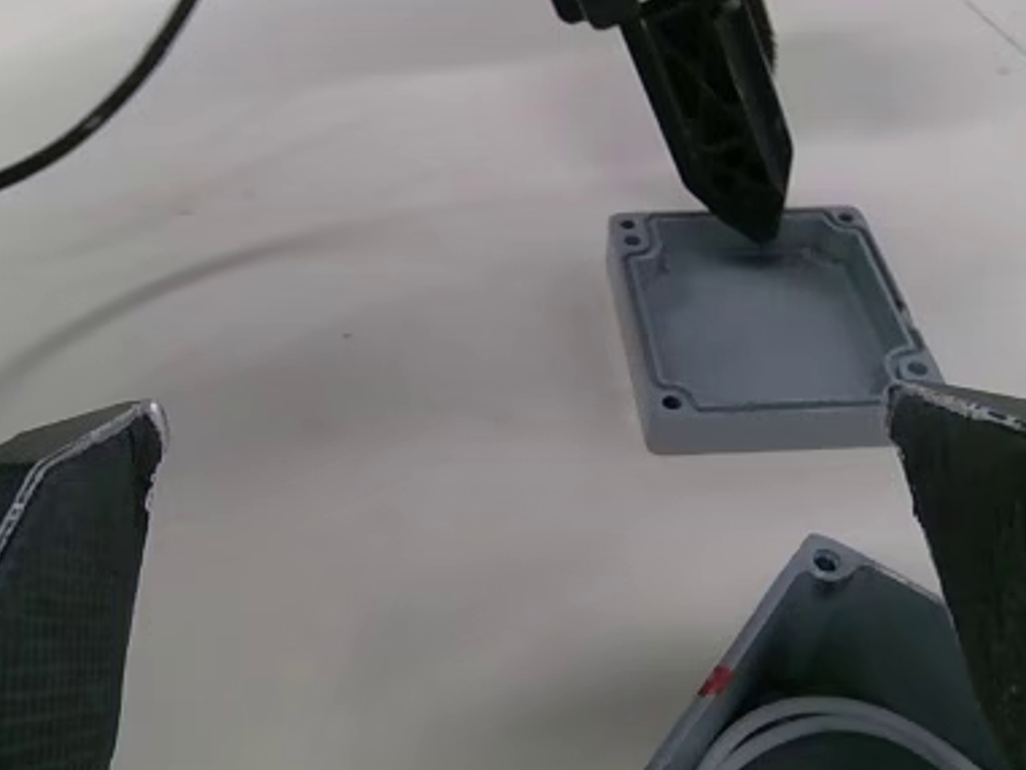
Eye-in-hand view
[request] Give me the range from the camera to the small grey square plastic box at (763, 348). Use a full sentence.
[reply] The z-distance from the camera to the small grey square plastic box at (763, 348) is 258 mm.
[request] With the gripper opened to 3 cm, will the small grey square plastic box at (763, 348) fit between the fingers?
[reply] No.
